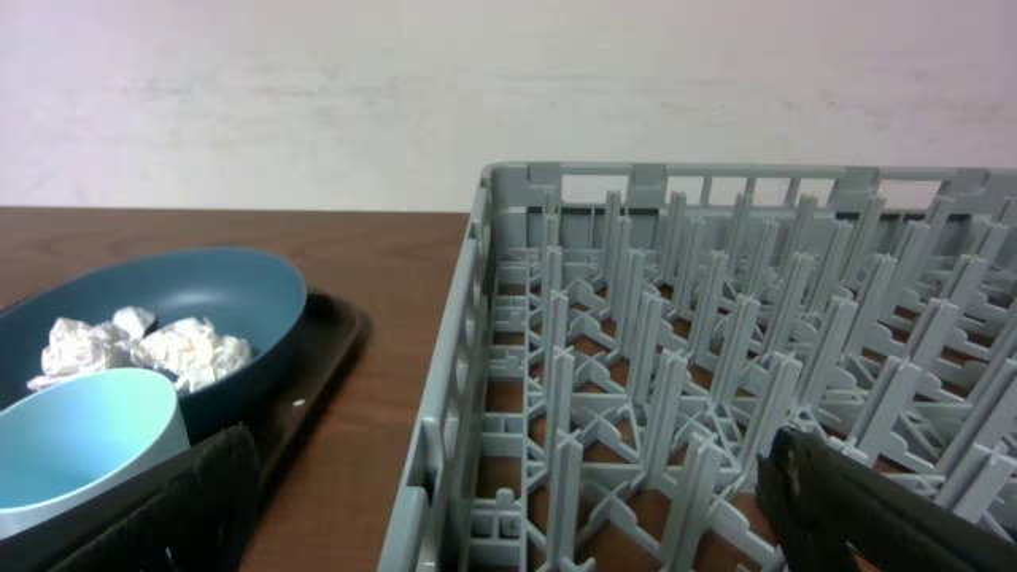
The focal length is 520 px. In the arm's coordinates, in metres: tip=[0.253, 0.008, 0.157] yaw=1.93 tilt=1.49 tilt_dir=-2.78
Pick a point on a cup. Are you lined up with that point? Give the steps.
Cup: at (89, 431)
Going straight down, the gripper lands: below the image
Offset right in the image ≈ -0.195 m
Offset up in the image ≈ 0.105 m
Image right, in the arm's axes = (cos(yaw), sin(yaw)) = (cos(1.93), sin(1.93)) = (-0.352, 0.936)
Image up, in the arm's axes = (-sin(yaw), cos(yaw)) = (-0.936, -0.352)
Move = offset right × image right + offset up × image up = -0.195 × (-0.352, 0.936) + 0.105 × (-0.936, -0.352) = (-0.030, -0.219) m
New position = tip + move = (0.253, 0.008) + (-0.030, -0.219) = (0.223, -0.211) m
Length of the move = √((-0.030)² + (-0.219)²) = 0.221 m
Lined up (within 0.02 m)? 0.221 ≥ 0.02, so no
